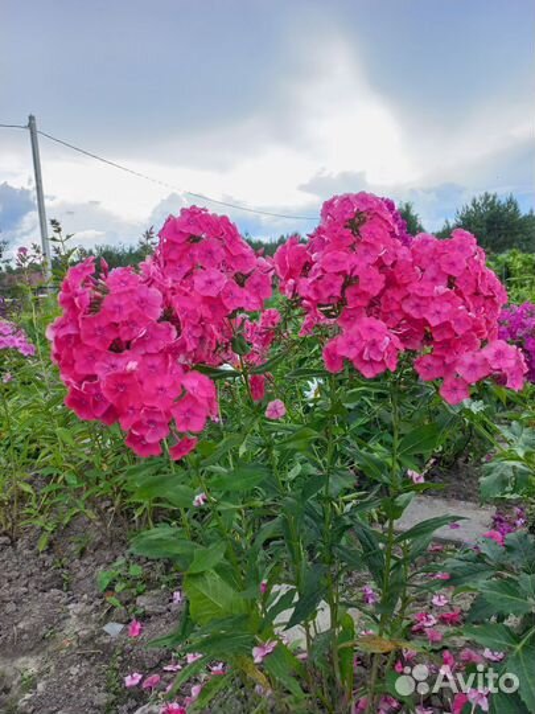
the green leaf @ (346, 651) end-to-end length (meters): 0.10
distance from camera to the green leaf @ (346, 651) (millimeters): 1157
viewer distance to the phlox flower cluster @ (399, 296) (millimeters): 1017
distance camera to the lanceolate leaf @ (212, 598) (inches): 42
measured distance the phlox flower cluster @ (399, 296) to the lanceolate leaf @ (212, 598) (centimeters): 40
